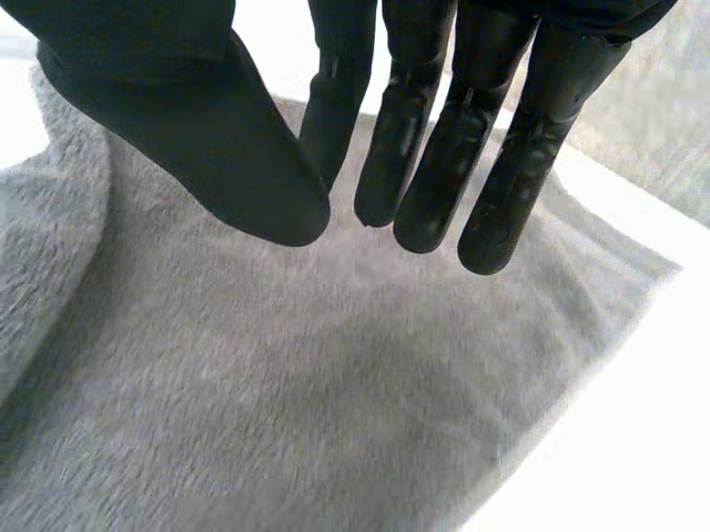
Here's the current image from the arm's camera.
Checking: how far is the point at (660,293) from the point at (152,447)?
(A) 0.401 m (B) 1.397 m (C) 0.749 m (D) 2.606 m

A

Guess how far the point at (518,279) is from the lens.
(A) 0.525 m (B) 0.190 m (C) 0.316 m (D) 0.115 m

C

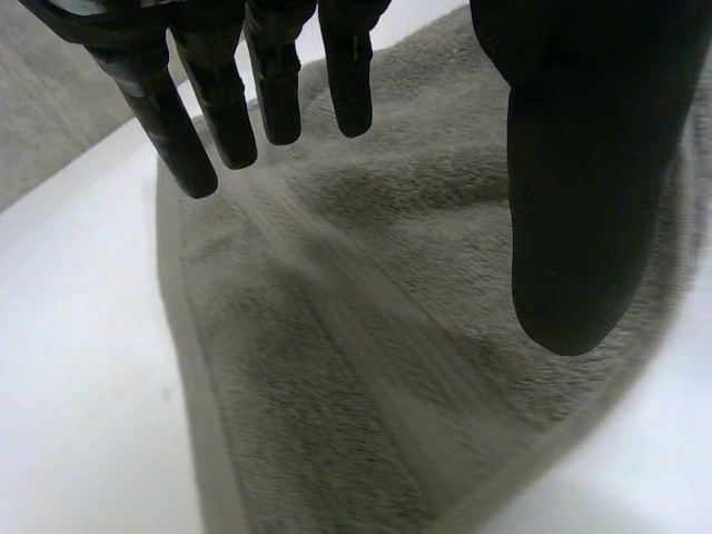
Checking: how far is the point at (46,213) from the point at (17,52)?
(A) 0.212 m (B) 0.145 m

A

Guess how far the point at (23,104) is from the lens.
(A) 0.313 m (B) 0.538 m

B

